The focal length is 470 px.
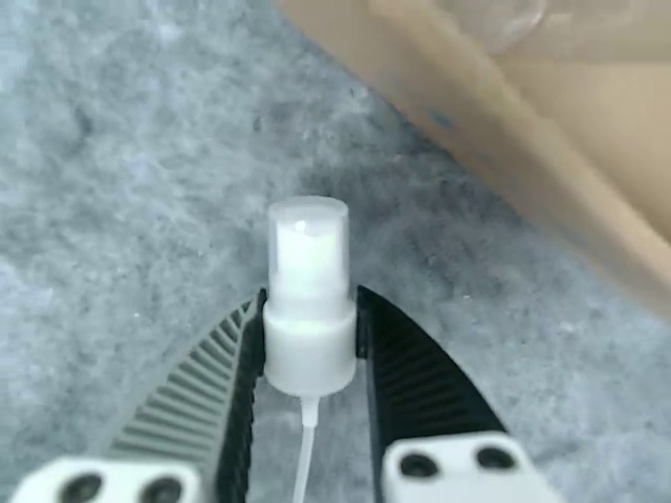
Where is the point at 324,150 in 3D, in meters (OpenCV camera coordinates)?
(-0.002, -0.027, 0.121)

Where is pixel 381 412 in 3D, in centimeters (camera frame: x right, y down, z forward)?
(0.9, 2.9, 8.9)

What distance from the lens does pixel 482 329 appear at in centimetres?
14.3

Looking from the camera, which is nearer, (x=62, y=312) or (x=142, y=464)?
(x=142, y=464)

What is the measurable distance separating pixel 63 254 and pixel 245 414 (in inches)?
2.57

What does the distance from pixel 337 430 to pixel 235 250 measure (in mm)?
67

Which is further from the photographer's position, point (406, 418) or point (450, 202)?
point (450, 202)

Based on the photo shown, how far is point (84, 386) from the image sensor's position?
136mm

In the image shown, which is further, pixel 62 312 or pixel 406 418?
pixel 62 312

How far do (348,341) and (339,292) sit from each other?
0.013m

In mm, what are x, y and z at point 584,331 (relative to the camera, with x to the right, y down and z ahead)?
(78, 23, 148)

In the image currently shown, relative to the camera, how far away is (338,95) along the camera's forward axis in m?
0.117

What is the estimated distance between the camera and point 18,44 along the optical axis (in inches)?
4.17

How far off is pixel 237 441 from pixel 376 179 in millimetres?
72

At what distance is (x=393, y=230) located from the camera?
13.0 cm

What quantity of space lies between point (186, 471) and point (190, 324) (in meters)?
0.062

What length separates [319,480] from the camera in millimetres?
156

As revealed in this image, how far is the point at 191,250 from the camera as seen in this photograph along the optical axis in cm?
12.6

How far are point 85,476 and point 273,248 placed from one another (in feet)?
0.194

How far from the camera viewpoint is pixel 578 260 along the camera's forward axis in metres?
0.139

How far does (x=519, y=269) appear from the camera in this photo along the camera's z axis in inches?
5.45
